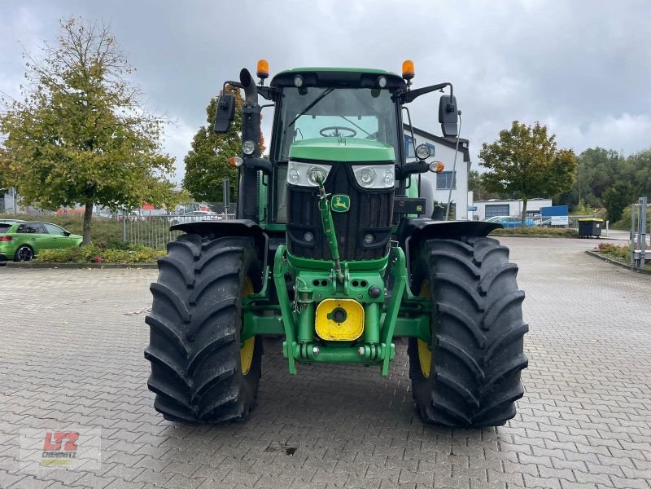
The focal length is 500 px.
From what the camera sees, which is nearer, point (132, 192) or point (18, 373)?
point (18, 373)

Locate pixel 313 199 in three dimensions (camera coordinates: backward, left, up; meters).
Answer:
(-3.21, 0.08, 0.29)

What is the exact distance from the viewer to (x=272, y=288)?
4.07 metres

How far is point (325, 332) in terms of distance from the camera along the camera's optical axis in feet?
10.7

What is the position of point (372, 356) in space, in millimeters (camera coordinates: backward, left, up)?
(-3244, -302, -723)

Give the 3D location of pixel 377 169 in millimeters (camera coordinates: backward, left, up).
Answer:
(-3143, -329, 466)

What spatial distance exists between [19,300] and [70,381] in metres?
5.83

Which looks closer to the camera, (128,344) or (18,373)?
(18,373)

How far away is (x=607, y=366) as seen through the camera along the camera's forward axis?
17.7 ft

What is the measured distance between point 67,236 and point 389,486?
1722 cm

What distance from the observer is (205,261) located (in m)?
3.42

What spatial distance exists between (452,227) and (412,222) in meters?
0.79

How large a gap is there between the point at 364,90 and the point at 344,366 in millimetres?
2733

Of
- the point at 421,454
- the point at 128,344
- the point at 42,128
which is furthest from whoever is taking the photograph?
the point at 42,128

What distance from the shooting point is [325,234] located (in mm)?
3225

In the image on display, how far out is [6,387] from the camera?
4680 millimetres

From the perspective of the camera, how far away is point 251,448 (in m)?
3.34

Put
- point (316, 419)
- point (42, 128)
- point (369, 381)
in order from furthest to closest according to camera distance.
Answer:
point (42, 128)
point (369, 381)
point (316, 419)

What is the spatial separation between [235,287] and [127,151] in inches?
519

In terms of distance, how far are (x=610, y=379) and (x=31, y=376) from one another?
5.76m

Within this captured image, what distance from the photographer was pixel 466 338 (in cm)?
322

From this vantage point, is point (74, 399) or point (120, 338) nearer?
point (74, 399)

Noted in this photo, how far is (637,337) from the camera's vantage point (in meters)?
6.72
